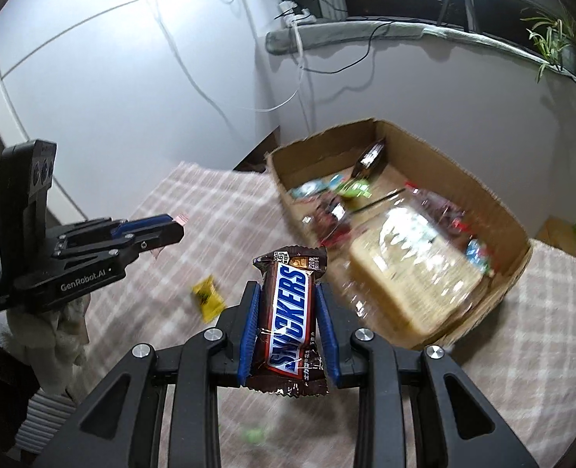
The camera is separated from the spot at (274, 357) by 92 mm.
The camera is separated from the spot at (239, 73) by 532 mm.
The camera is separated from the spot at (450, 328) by 137 mm.
